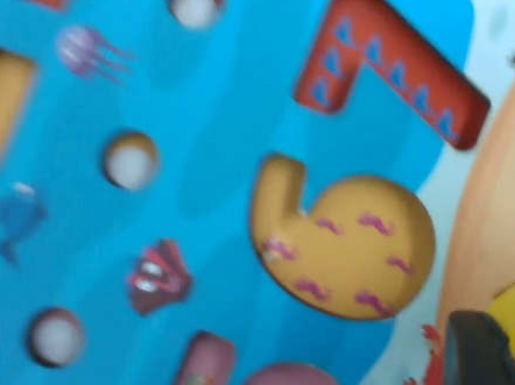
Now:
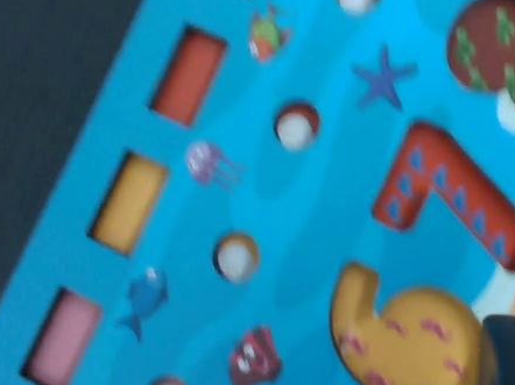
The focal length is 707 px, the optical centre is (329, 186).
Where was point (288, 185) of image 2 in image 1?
[190, 69]
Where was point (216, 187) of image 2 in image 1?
[101, 78]
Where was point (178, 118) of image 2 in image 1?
[48, 0]
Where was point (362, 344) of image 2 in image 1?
[290, 249]
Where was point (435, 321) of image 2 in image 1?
[375, 214]
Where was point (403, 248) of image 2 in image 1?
[333, 134]
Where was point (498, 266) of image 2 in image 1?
[445, 146]
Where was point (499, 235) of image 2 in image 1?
[445, 110]
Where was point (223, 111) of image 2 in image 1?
out of view
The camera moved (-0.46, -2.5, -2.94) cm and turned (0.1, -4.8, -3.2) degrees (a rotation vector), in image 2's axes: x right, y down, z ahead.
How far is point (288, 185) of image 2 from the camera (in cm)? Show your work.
Same point in image 1: (190, 69)
Lens distortion: small
Without the rotation = (190, 69) rotated by (-0.1, 4.8, 3.2) degrees = (257, 66)
Parallax in y = 66 - 185 = -119 px
Pixels from centre = 66 - 186 = -120 px
Depth = (focal length * move down - pixels from centre * move ahead) / parallax = (707 * (-2.5) - (-120) * (-2.94)) / (-119) = (-1767.5 - 352.8) / (-119) = -2120.3 / (-119) = 17.8 cm
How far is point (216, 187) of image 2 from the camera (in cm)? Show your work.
Same point in image 1: (101, 78)
Lens distortion: small
Without the rotation = (101, 78) rotated by (-0.1, 4.8, 3.2) degrees = (171, 71)
Parallax in y = 71 - 187 = -116 px
Pixels from centre = 71 - 186 = -115 px
Depth = (focal length * move down - pixels from centre * move ahead) / parallax = (707 * (-2.5) - (-115) * (-2.94)) / (-116) = (-1767.5 - 338.1) / (-116) = -2105.6 / (-116) = 18.2 cm
